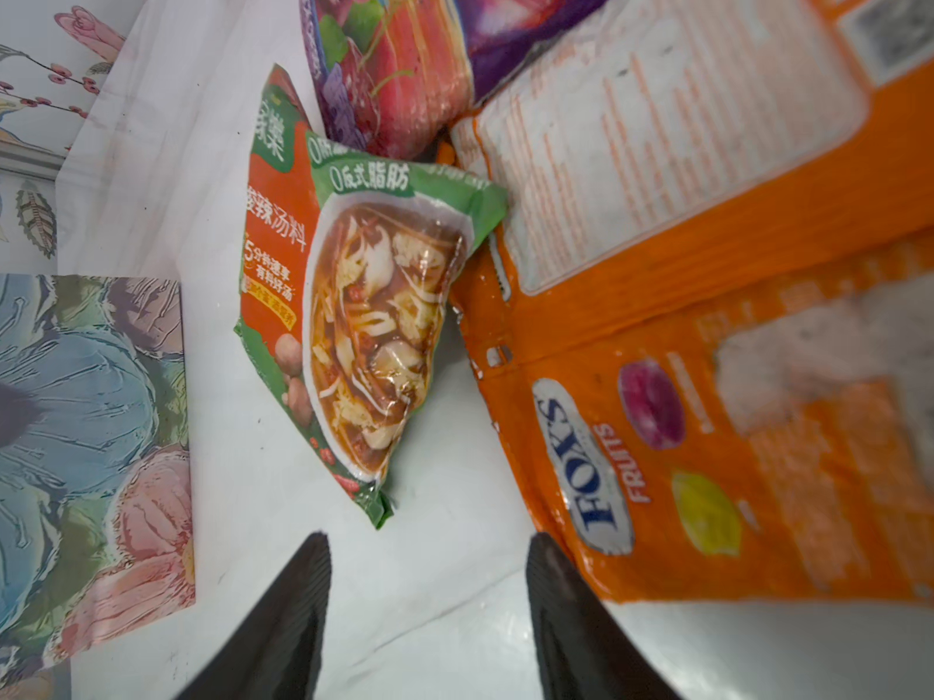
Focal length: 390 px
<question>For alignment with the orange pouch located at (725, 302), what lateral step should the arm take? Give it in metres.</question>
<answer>Best guess: 0.052 m right.</answer>
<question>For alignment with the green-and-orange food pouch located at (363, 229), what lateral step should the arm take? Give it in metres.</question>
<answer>Best guess: 0.017 m left.</answer>
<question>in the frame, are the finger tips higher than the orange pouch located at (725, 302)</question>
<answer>No.</answer>
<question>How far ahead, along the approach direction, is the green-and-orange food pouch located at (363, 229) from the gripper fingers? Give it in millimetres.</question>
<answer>The green-and-orange food pouch located at (363, 229): 57 mm.</answer>
